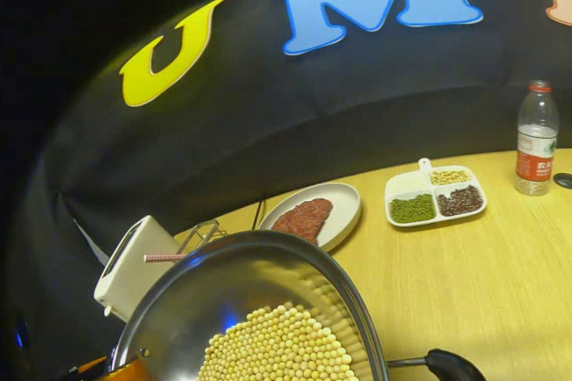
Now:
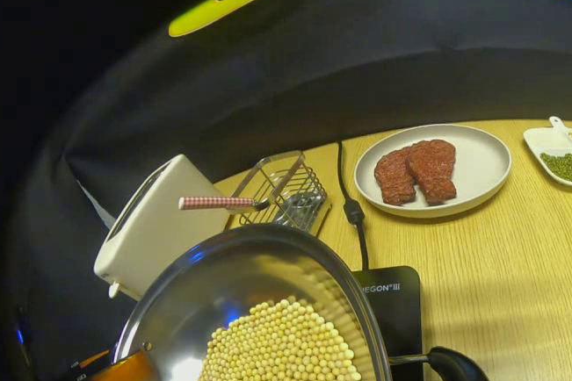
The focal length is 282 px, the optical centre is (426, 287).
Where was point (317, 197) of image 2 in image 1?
hidden
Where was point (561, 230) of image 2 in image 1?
[382, 266]
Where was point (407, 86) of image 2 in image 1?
[301, 153]
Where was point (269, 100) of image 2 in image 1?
[208, 170]
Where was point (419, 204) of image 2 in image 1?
hidden
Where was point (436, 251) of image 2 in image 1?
hidden
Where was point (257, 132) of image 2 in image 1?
[205, 194]
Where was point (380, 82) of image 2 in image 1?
[281, 151]
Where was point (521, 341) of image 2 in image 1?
hidden
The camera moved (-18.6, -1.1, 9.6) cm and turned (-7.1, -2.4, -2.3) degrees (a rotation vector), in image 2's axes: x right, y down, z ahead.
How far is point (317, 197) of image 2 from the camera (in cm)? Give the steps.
In image 1: hidden, so can't triangulate
Depth by eye ≈ 31.7 cm
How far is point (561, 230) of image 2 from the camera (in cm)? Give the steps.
In image 1: (382, 266)
Lens distortion: too large to triangulate
Depth by eye ≈ 27.5 cm
